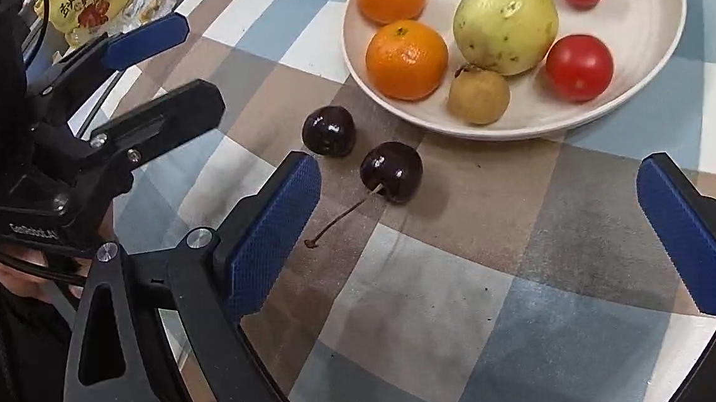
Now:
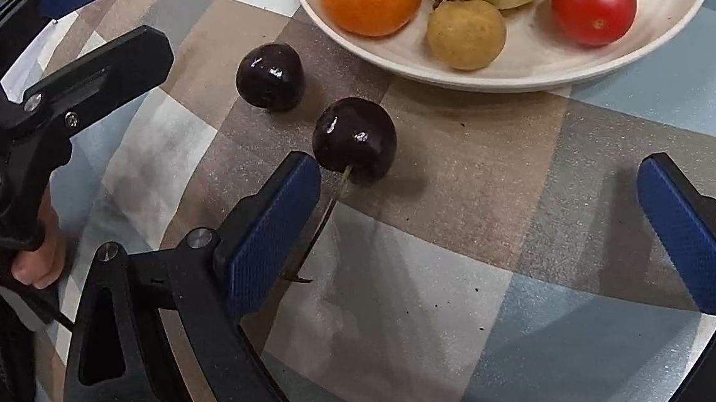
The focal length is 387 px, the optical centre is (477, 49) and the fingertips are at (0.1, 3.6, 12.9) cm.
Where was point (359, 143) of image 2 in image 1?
[391, 173]
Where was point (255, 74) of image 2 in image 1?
[317, 129]
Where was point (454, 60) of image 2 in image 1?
[469, 117]
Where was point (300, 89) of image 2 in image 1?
[353, 141]
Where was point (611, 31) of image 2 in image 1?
[591, 89]
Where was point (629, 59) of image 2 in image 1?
[606, 108]
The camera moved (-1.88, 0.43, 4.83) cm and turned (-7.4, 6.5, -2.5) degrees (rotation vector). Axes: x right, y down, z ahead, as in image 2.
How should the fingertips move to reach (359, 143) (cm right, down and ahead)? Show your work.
Match in image 1: (391, 173)
Lens distortion: too large to triangulate
Estimated depth ≈ 12.4 cm
Right of the camera ≈ -4.0 cm
Down from the camera ≈ 3.2 cm
Offset = (right, down, depth) - fingertips = (-4.0, 3.2, 12.4) - (0.1, 3.6, 12.9) = (-4.1, -0.4, -0.5) cm
If I closed now, would that point be between the fingertips? maybe
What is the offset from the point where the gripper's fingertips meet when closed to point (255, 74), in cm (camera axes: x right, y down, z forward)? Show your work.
Match in image 1: (317, 129)
Lens distortion: too large to triangulate
Estimated depth ≈ 14.8 cm
Right of the camera ≈ -9.7 cm
Down from the camera ≈ 1.1 cm
Offset = (right, down, depth) - fingertips = (-9.7, 1.1, 14.8) - (0.1, 3.6, 12.9) = (-9.8, -2.5, 1.9) cm
If I closed now, would that point be between the fingertips? no
